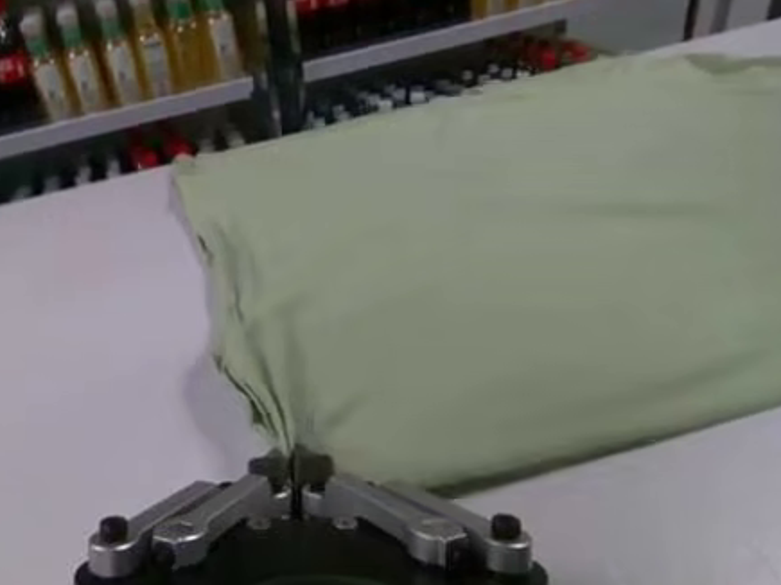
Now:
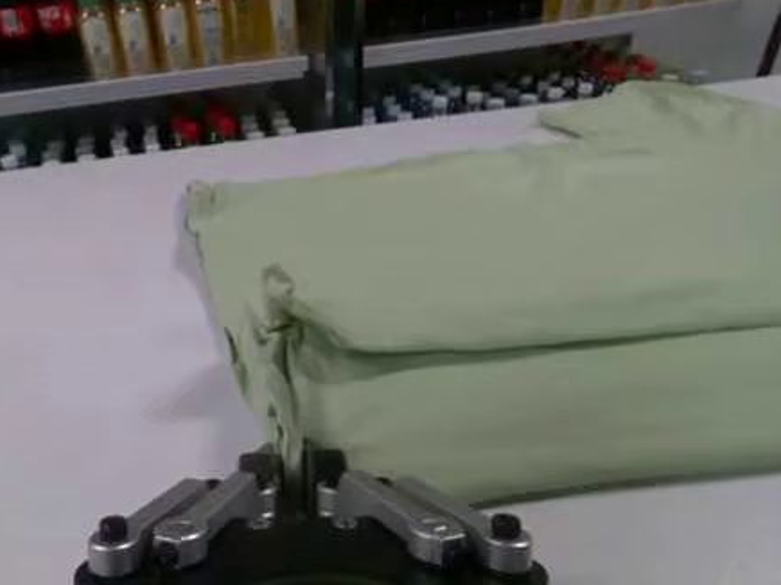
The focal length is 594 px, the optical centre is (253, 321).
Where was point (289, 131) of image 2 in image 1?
[245, 150]
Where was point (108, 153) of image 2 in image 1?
[73, 185]
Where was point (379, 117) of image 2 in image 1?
[329, 120]
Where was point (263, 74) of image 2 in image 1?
[212, 98]
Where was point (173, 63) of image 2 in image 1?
[125, 98]
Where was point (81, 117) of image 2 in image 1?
[45, 158]
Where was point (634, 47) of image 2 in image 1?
[568, 33]
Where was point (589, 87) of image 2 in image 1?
[527, 74]
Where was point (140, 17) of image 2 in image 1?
[89, 59]
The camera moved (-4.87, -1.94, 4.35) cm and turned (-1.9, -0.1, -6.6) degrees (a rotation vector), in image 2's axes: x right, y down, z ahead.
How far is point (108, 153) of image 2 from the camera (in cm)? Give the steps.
Match in image 1: (73, 185)
Lens distortion: small
Corrected for the turn = (73, 185) rotated by (1.9, 0.1, 6.6) degrees = (91, 144)
Disparity in x = 91 - 108 = -17 px
Pixels from centre = 91 - 253 = -162 px
Depth = (focal length × move right - pixels from centre × move ahead) / disparity = (594 × (-4.87) - (-162) × 4.35) / (-17) = (-2892.78 - (-704.7)) / (-17) = -2188.08 / (-17) = 128.7 cm
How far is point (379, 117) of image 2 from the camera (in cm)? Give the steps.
Match in image 1: (329, 120)
Lens distortion: small
Corrected for the turn = (329, 120) rotated by (1.9, 0.1, 6.6) degrees = (355, 108)
Disparity in x = 355 - 379 = -24 px
Pixels from centre = 355 - 253 = 102 px
Depth = (focal length × move right - pixels from centre × move ahead) / disparity = (594 × (-4.87) - 102 × 4.35) / (-24) = (-2892.78 - 443.7) / (-24) = -3336.48 / (-24) = 139.0 cm
